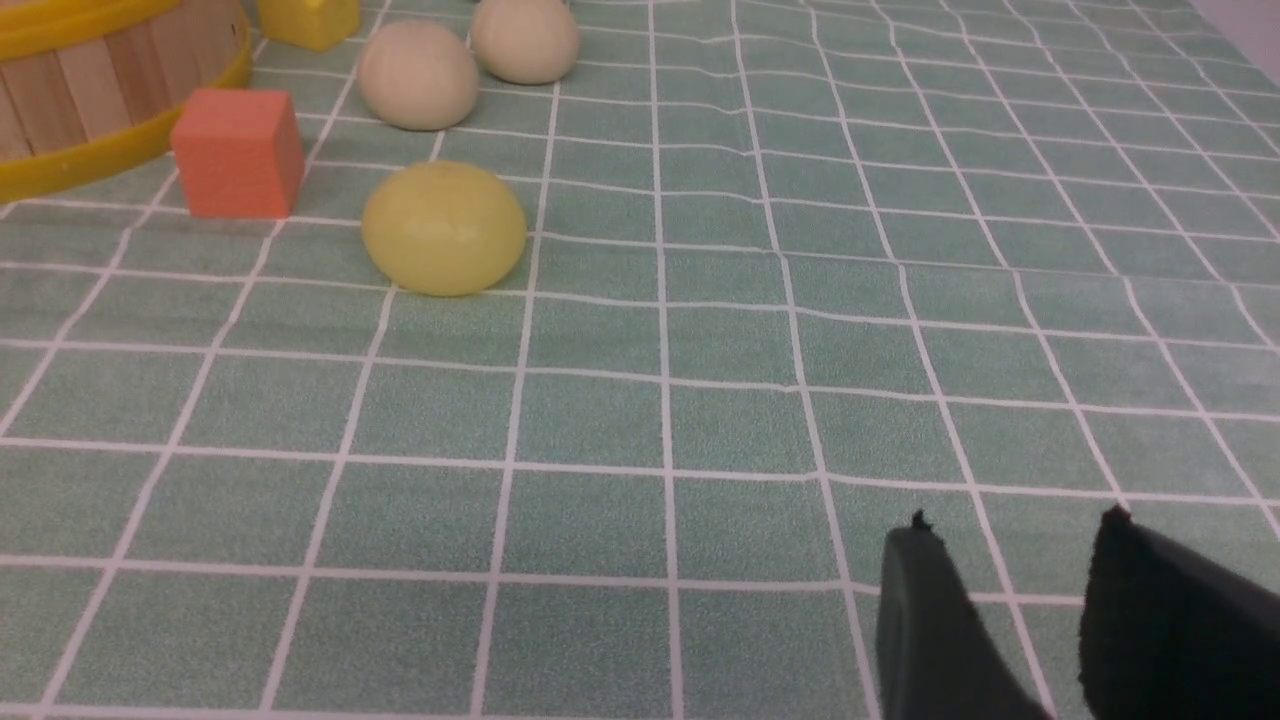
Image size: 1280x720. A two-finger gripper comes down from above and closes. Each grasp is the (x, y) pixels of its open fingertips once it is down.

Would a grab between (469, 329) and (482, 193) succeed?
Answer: Yes

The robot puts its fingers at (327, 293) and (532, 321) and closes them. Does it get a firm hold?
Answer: No

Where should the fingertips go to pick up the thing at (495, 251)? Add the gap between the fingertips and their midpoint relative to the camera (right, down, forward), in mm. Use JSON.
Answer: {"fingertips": [[347, 248], [544, 263]], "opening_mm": 70, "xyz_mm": [-76, -43, 325]}

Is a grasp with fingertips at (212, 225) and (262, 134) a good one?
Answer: Yes

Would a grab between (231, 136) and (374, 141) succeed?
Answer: No

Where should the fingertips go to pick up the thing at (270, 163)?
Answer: [[171, 175], [325, 178]]

